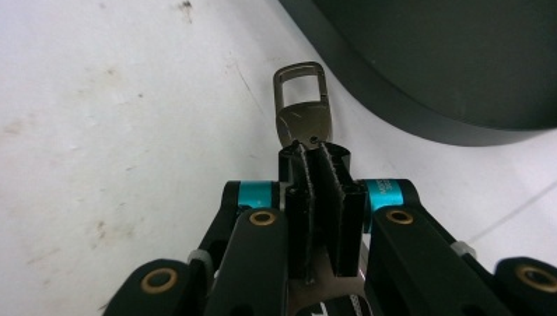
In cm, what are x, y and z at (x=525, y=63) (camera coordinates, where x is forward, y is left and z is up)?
(14.2, -11.6, 4.5)

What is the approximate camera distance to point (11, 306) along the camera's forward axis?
0.130 meters

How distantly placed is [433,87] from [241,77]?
0.296ft

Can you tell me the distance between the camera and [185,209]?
13.5 cm

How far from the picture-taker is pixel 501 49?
0.143 meters

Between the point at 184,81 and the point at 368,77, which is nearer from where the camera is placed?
the point at 368,77

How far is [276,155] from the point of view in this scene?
0.454 feet

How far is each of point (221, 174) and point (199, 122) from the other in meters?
0.027

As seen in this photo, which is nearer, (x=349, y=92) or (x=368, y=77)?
(x=368, y=77)

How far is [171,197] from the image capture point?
13.7 centimetres

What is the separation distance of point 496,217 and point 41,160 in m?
0.208

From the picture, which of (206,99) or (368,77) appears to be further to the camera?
(206,99)

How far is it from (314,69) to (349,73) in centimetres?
2.0

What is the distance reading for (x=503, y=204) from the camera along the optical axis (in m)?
0.132

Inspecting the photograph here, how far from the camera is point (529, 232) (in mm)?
129

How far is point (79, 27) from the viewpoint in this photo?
0.508 feet

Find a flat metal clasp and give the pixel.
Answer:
(301,109)

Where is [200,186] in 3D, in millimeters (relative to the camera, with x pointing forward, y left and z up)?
(137, 35, -13)
